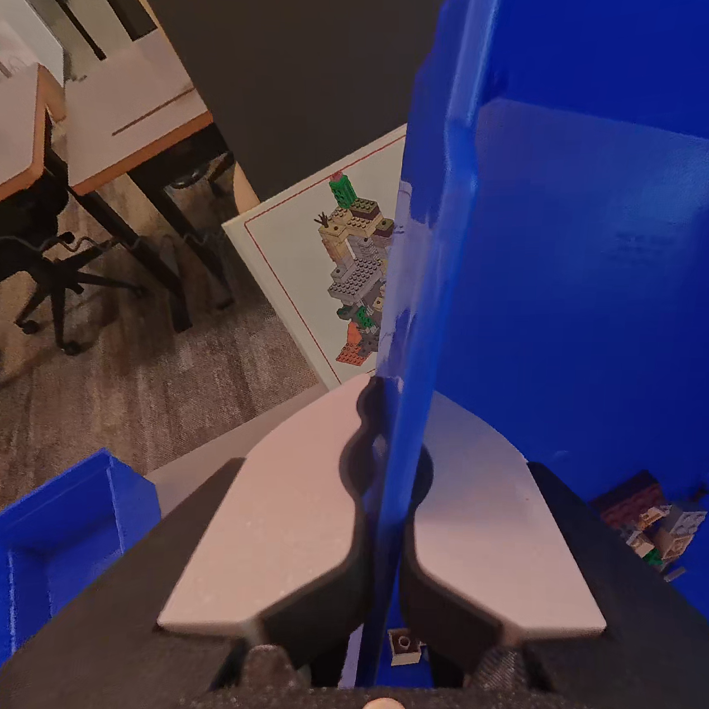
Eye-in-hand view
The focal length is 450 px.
Prompt: Does the surface at (x=611, y=480) lie beyond 500 millimeters of the camera? (Y/N)
Response: N

Prompt: Estimate depth: the surface at (x=524, y=270). Report lengths in millimetres.
Response: 179 millimeters

Prompt: Taking depth into account, what's the distance between the surface at (x=611, y=480) and the surface at (x=393, y=617) in millimetres?
Response: 132 millimeters

Prompt: Which lies at the greater depth: the surface at (x=115, y=307) or the surface at (x=393, y=617)?
Response: the surface at (x=115, y=307)

Prompt: Any idea how far the surface at (x=43, y=376) is from the surface at (x=115, y=307) in millimetres?
Response: 435 millimeters

Prompt: What distance is the surface at (x=43, y=376) from the camera at in millimetres?
Response: 2161 millimeters

Prompt: depth from camera for the surface at (x=378, y=28)
Report lengths in millimetres.
Response: 327 millimeters

